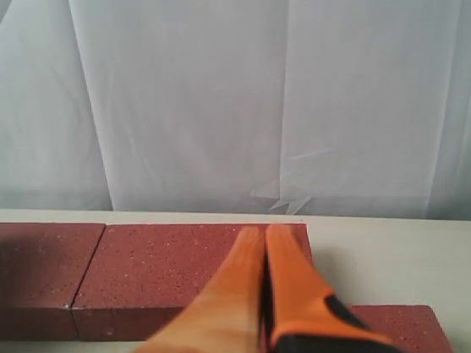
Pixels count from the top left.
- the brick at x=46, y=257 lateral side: left
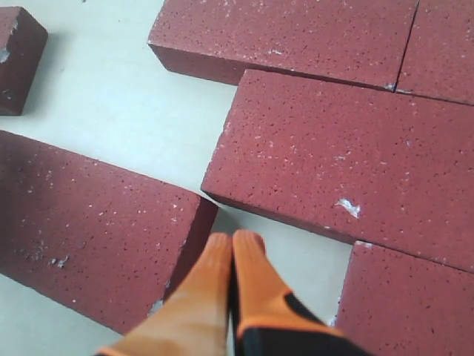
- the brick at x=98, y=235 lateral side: left
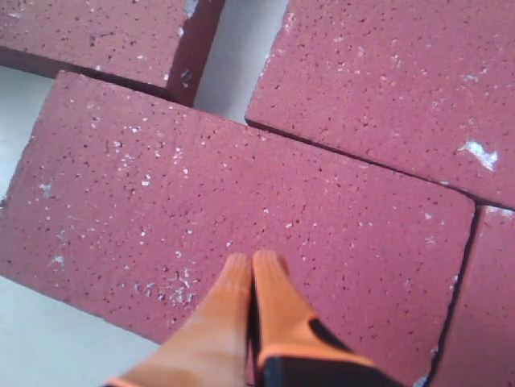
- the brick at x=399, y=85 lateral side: right
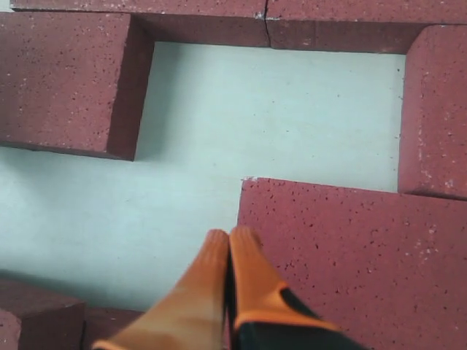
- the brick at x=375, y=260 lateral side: right
